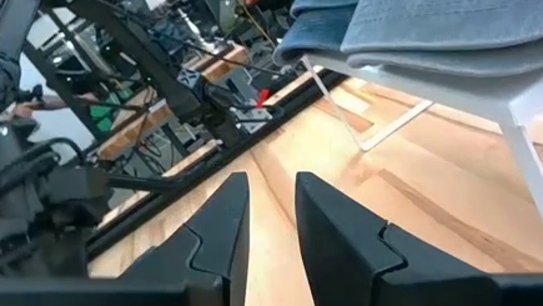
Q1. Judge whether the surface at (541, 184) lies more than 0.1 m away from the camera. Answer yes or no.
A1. Yes

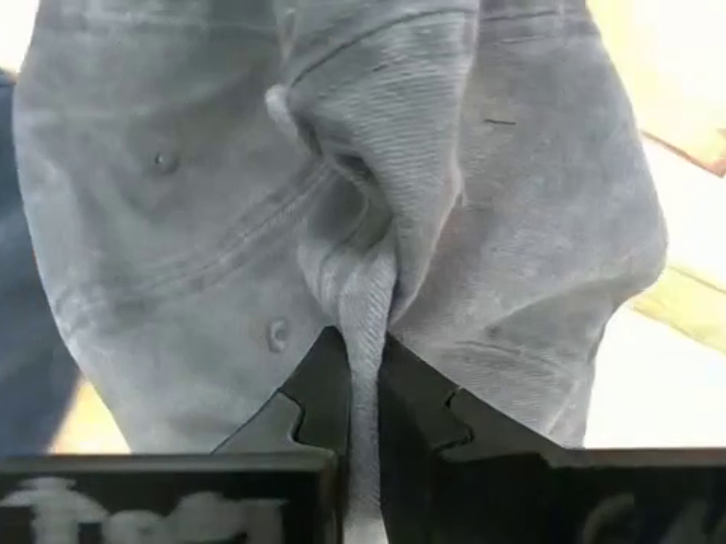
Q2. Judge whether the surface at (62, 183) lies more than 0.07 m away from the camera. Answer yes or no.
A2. Yes

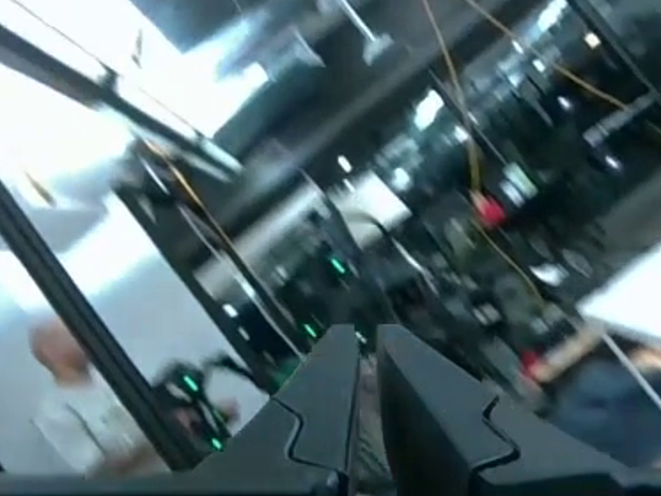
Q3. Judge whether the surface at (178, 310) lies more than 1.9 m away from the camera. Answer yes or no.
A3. Yes

